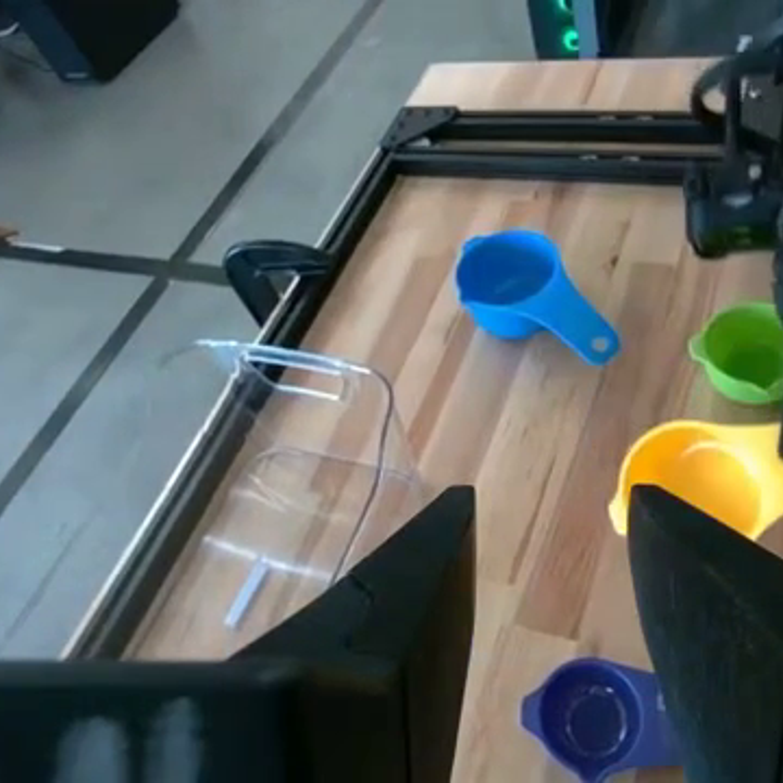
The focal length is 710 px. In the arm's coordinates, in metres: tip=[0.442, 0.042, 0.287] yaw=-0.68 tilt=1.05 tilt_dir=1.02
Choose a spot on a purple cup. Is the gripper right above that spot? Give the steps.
Purple cup: pixel (590, 714)
Spot straight below the gripper: below the picture
Error right in the picture ≈ -0.026 m
Error up in the picture ≈ 0.047 m
Picture right, in the arm's axes = (cos(yaw), sin(yaw)) = (cos(-0.68), sin(-0.68)) = (0.778, -0.629)
Picture up, in the arm's axes = (-sin(yaw), cos(yaw)) = (0.629, 0.778)
Move = error right × picture right + error up × picture up = -0.026 × (0.778, -0.629) + 0.047 × (0.629, 0.778) = (0.009, 0.053) m
New position = tip + move = (0.442, 0.042) + (0.009, 0.053) = (0.451, 0.095) m
Distance to move = √(0.009² + 0.053²) = 0.054 m
Lined up (within 0.02 m)? 0.054 ≥ 0.02, so no
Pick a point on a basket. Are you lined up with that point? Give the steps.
Basket: pixel (307, 490)
Spot straight below the gripper: below the picture
Error right in the picture ≈ -0.209 m
Error up in the picture ≈ 0.204 m
Picture right, in the arm's axes = (cos(yaw), sin(yaw)) = (cos(-0.68), sin(-0.68)) = (0.778, -0.629)
Picture up, in the arm's axes = (-sin(yaw), cos(yaw)) = (0.629, 0.778)
Move = error right × picture right + error up × picture up = -0.209 × (0.778, -0.629) + 0.204 × (0.629, 0.778) = (-0.034, 0.290) m
New position = tip + move = (0.442, 0.042) + (-0.034, 0.290) = (0.408, 0.332) m
Distance to move = √((-0.034)² + 0.290²) = 0.292 m
Lined up (within 0.02 m)? 0.292 ≥ 0.02, so no
